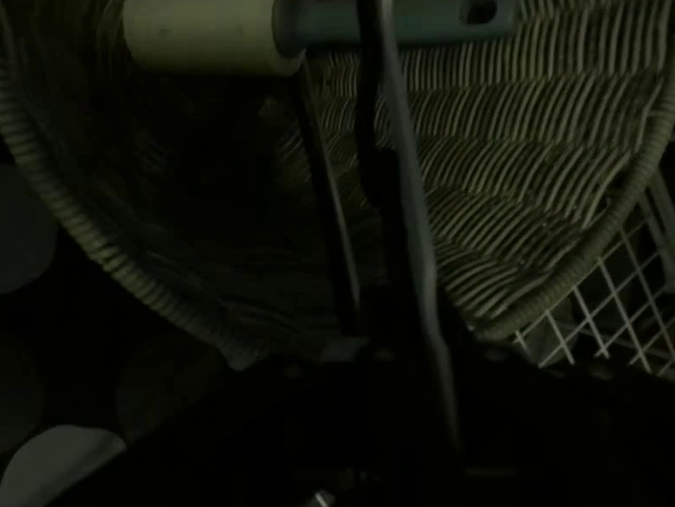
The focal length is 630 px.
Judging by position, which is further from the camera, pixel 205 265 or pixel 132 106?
pixel 132 106

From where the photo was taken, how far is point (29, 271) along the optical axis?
406 mm

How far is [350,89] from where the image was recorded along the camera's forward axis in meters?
0.446

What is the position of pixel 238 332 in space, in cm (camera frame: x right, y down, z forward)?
(-3.3, 2.7, 21.0)

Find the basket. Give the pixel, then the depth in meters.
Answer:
(550,181), 0.298 meters

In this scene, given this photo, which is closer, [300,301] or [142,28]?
[300,301]

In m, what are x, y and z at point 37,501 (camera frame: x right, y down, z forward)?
(-0.206, 0.170, 0.417)

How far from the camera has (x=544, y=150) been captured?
1.011 feet

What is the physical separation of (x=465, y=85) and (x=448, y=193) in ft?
0.223

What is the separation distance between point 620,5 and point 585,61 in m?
0.026

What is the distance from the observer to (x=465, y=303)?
0.866 feet

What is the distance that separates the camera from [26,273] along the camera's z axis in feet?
1.330

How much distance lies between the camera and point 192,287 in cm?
22.4

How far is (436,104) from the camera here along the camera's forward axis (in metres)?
0.383

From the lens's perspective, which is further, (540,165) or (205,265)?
(540,165)

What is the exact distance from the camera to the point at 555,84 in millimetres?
315

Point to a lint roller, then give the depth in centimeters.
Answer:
(216, 21), 36.7 centimeters

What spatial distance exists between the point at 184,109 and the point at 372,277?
0.711 ft

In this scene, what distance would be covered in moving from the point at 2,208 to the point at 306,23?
225 mm
